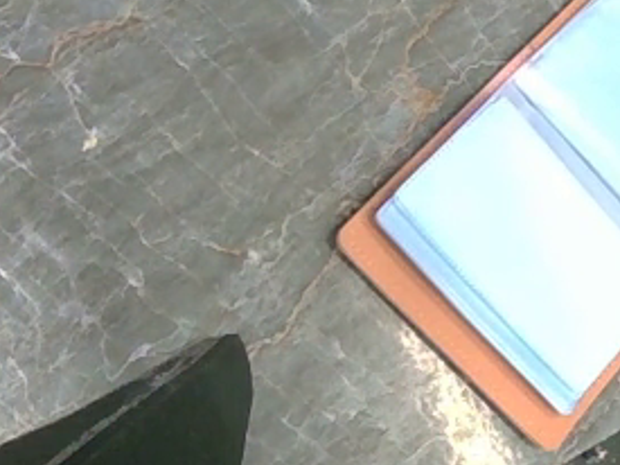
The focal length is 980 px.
How far away from the viewer does pixel (25, 100) sit?
1: 14.4 cm
2: 31.3 cm

2

ok so pixel (328, 299) and pixel (233, 402), which one is further away from the camera in this shot
1: pixel (328, 299)
2: pixel (233, 402)

1

Give an estimate of the distance between pixel (82, 371) and pixel (233, 402).
1: 28.1 cm
2: 46.5 cm
3: 17.0 cm

3

Depth of pixel (454, 332) from the viewer?
1: 10.2 cm
2: 18.2 cm
3: 32.3 cm
4: 57.5 cm

3

Can you tell how far pixel (138, 292) is from the camera?
1: 44.4 cm
2: 63.1 cm
3: 89.6 cm
4: 31.2 cm

4

